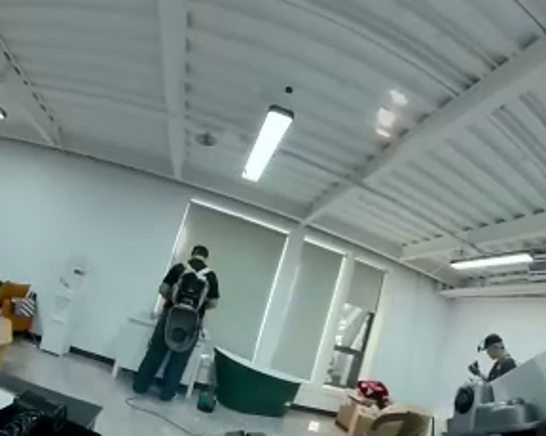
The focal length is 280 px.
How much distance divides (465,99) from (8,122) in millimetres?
5573

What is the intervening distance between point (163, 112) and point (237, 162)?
3.626 ft

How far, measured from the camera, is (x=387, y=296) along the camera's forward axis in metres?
4.998

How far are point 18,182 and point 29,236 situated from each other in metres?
0.900

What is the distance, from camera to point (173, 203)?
13.695ft

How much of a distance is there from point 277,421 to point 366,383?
156.6cm

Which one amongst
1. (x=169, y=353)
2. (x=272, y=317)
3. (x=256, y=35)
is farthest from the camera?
(x=272, y=317)

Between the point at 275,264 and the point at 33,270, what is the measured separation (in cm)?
364.3

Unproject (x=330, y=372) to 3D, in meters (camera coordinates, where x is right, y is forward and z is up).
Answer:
(1.054, 4.426, -2.599)

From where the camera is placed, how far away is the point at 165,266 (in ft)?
12.618

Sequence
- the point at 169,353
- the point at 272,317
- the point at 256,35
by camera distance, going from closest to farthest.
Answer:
the point at 256,35, the point at 169,353, the point at 272,317

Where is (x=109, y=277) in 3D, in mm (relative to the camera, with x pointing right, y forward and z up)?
(-2248, 3523, -732)

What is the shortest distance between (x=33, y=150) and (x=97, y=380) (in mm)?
3623

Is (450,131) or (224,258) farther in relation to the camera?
(224,258)

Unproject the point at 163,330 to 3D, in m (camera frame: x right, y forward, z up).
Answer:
(-1.195, 2.817, -1.195)

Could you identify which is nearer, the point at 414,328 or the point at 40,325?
the point at 40,325

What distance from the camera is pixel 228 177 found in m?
4.297

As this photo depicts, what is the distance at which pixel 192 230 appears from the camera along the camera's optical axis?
4.261 meters

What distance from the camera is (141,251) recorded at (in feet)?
12.460

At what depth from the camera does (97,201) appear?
12.530ft

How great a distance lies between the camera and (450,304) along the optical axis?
5.444 m

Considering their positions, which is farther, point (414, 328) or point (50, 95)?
point (414, 328)

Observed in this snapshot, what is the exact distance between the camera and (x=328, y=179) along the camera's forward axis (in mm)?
3671
